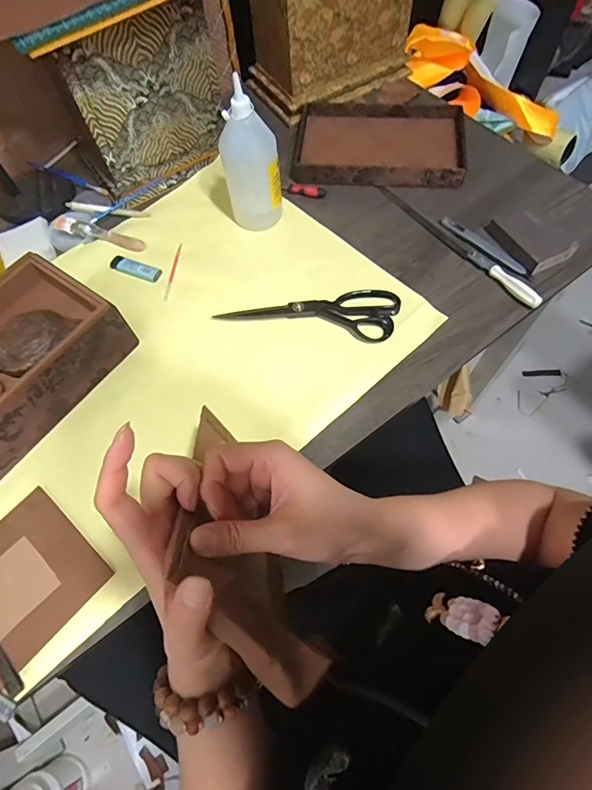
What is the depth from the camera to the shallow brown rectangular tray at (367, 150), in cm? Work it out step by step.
Opposite edges: (293, 145), (465, 147)
Physical size across the view ≈ 28.3 cm
Size in pixels = sqrt((465 - 293)^2 + (147 - 145)^2) = 172 px
Focal length ≈ 430 px
Distance from the camera = focal length * physical size / size in pixels = 430 * 28.3 / 172 = 70.8 cm
